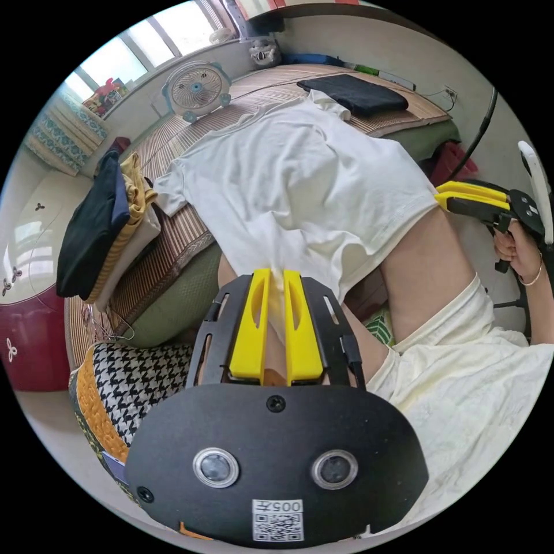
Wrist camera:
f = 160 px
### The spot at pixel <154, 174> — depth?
About 19.3 in

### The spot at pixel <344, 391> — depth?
About 1.9 in

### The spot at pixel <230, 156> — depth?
About 16.5 in

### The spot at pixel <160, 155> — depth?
About 21.2 in

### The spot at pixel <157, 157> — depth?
About 21.4 in

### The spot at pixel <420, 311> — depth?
About 8.5 in

